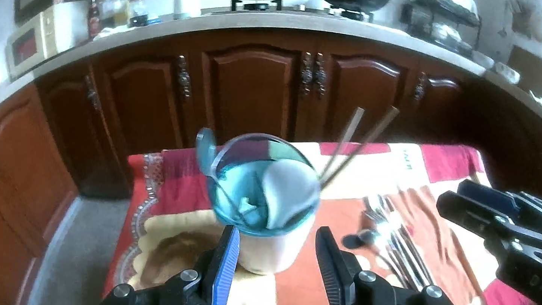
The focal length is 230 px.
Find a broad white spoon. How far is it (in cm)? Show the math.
Location: (287, 184)
Edges: (264, 196), (319, 189)
Apparent size = √((319 - 264)² + (196 - 189)²) = 55 px
Real size ≈ 5.6 cm
Depth = focal length × real size / apparent size = 230 × 5.6 / 55 = 23.4 cm
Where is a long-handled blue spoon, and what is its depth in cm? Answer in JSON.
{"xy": [206, 150], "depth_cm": 20.8}
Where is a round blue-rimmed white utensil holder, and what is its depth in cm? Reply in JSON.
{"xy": [272, 252], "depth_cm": 23.5}
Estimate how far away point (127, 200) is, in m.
1.012
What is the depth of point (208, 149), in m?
0.210
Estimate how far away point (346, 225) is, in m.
0.354
